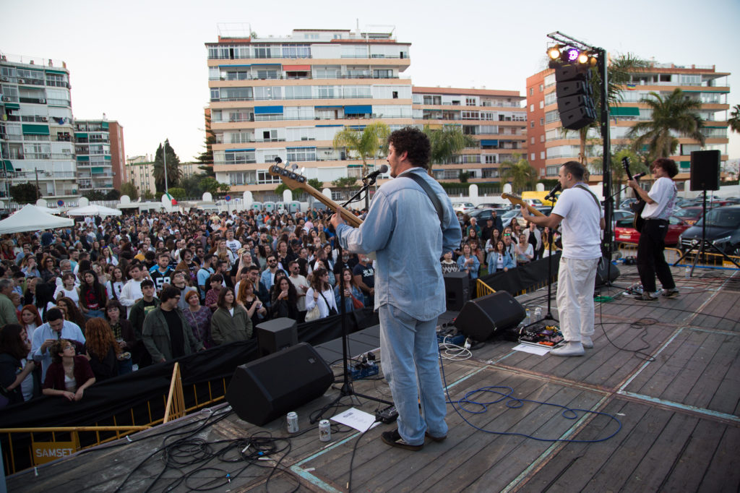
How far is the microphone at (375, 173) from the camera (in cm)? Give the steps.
Edge pixels: (362, 182), (386, 164)
True span across the line of sight ≈ 23.8 cm
Span in the image = √((386 − 362)² + (182 − 164)²) = 30 px
Focal length ≈ 430 px
Depth = focal length × true span / span in the image = 430 × 23.8 / 30 = 341.1 cm
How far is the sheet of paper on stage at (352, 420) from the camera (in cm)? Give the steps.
Edge pixels: (330, 418), (375, 420)
True span across the line of sight ≈ 34.7 cm
Span in the image = √((375 − 330)² + (420 − 418)²) = 45 px
Depth = focal length × true span / span in the image = 430 × 34.7 / 45 = 331.6 cm
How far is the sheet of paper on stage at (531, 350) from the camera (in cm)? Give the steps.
Edge pixels: (515, 346), (549, 352)
True span across the line of sight ≈ 36.2 cm
Span in the image = √((549 − 515)² + (352 − 346)²) = 35 px
Depth = focal length × true span / span in the image = 430 × 36.2 / 35 = 444.7 cm
